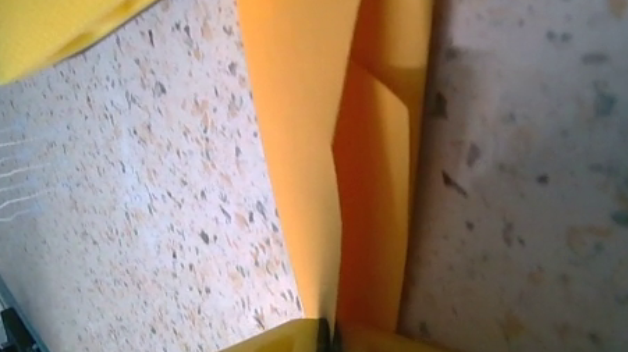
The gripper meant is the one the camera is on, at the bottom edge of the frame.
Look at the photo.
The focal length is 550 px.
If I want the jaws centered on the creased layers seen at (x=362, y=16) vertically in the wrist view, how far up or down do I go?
up by 2.2 in
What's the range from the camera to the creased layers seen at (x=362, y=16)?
2.7 in
